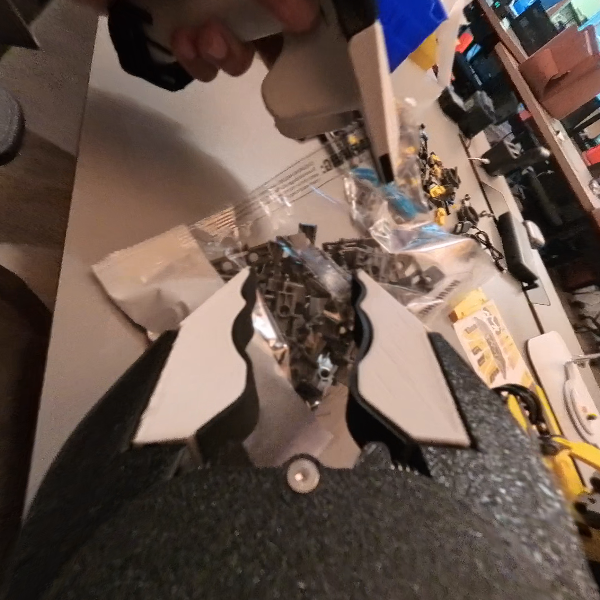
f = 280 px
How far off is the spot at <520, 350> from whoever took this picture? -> Close to 374 millimetres.
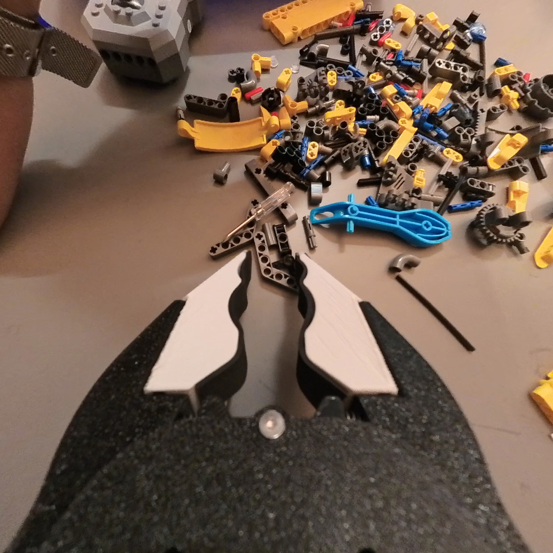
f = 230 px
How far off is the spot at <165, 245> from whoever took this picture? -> Close to 155 millimetres.
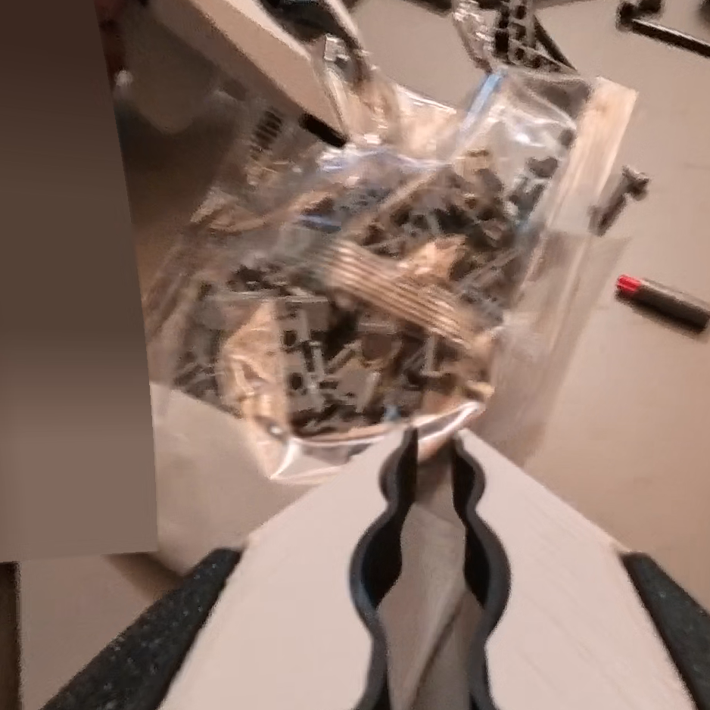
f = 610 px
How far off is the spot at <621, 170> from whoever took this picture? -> Close to 226 millimetres.
